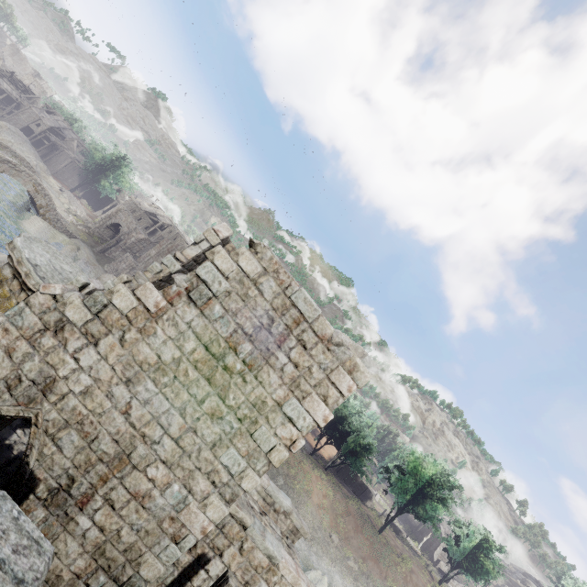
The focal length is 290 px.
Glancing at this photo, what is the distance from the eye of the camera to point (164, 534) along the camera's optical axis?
19.7 ft

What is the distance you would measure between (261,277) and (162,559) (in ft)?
20.1

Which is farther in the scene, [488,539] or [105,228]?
[105,228]

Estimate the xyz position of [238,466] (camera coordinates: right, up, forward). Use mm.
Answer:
(-1171, -3709, 6297)

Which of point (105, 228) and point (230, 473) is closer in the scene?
point (230, 473)

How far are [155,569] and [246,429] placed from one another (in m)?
3.16

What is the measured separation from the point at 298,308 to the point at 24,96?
4216 inches

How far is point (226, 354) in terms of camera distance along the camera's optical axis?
6387 mm

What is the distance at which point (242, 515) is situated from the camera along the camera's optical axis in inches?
289

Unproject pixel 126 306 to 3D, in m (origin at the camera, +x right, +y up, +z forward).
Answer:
(-3.44, -0.27, 6.03)

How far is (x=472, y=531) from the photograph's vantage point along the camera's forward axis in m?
39.1

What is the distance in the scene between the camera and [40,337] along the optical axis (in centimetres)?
579

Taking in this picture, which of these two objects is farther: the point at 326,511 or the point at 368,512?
the point at 368,512

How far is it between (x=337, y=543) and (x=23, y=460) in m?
37.3

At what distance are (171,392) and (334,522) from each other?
38782mm

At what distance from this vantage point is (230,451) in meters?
6.27

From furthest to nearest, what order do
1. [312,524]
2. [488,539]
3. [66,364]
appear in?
[488,539], [312,524], [66,364]

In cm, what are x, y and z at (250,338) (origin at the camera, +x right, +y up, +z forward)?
(-94, -100, 649)

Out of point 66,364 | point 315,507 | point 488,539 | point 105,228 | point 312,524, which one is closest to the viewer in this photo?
point 66,364

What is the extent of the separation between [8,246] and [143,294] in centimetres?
309

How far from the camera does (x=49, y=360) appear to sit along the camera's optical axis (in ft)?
19.0

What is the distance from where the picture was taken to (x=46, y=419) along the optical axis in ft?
18.8

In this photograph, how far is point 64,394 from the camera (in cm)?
582
